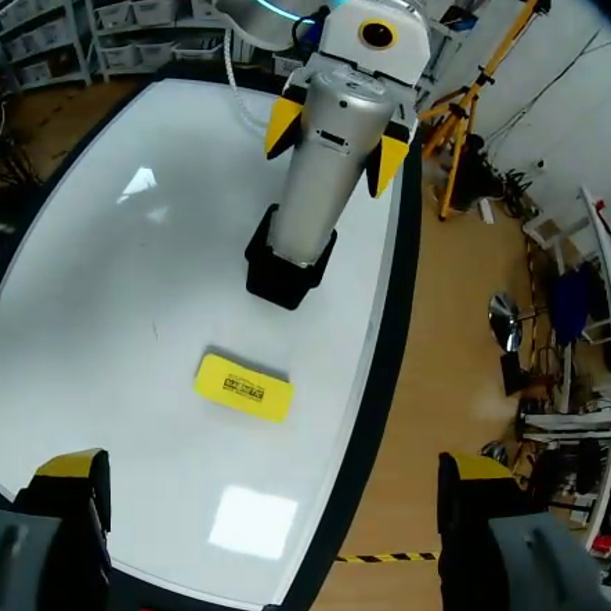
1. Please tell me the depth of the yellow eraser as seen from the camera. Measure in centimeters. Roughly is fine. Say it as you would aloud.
thirty-two centimetres
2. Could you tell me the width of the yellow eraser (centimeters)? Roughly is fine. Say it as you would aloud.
four centimetres
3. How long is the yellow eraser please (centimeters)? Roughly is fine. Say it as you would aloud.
eleven centimetres
